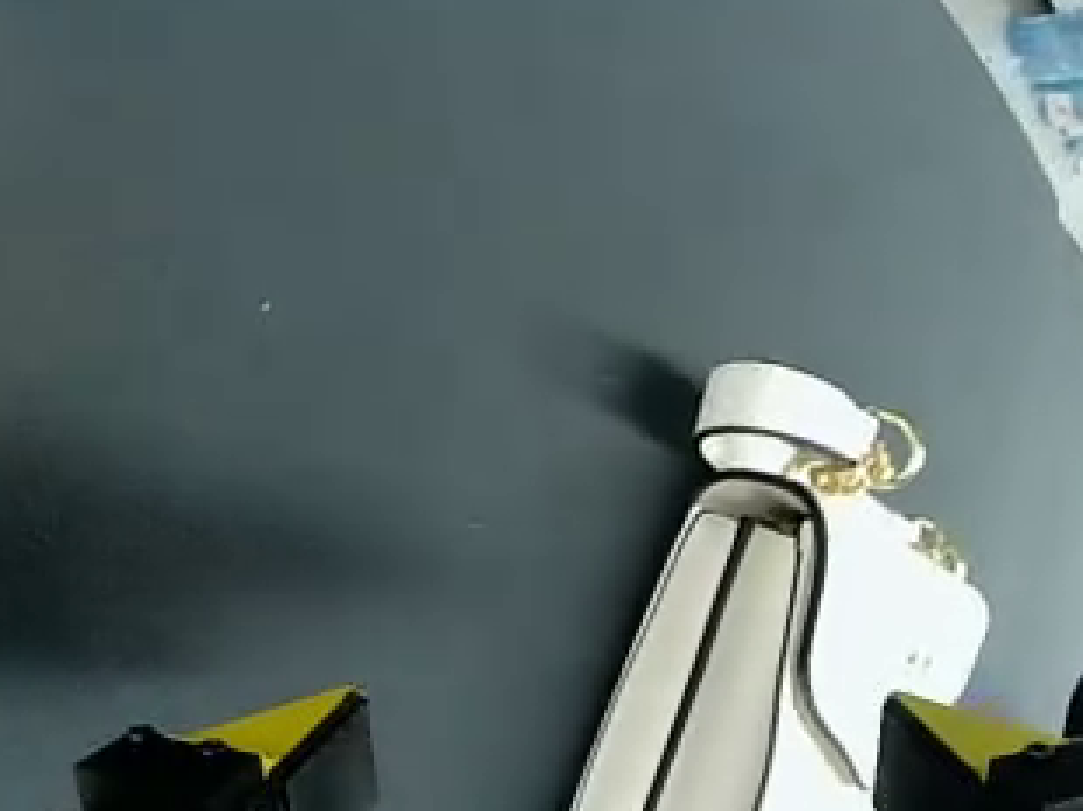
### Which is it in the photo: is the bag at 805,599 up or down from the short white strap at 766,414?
down

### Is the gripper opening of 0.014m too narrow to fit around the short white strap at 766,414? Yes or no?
Yes

